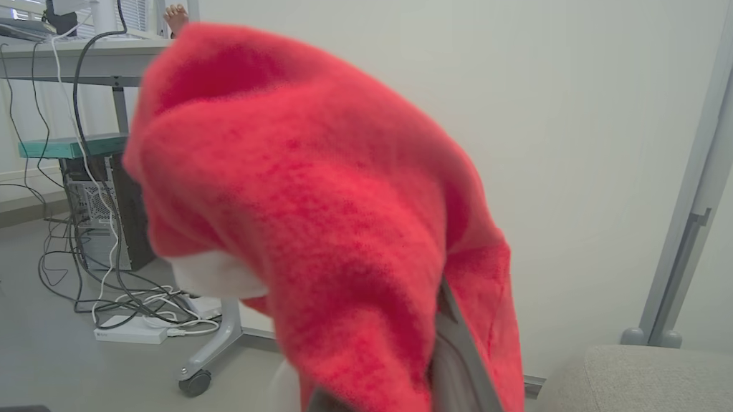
Guess how far the spot at (392, 30) is from the lens.
Approximately 69.0 centimetres.
Guess how far the spot at (564, 398) is from the lens.
Approximately 40.5 centimetres.
Guess how far the spot at (615, 230) is from the lens.
Approximately 64.8 centimetres.
Guess how far the spot at (63, 1) is from the lens.
Approximately 113.5 centimetres.
Guess how far the spot at (560, 354) is from the lens.
Approximately 72.9 centimetres.
Guess how far the spot at (667, 293) is from the lens.
Approximately 64.2 centimetres.
Compute the depth of the spot at (509, 78) in camera coordinates.
That's 64.8 centimetres.
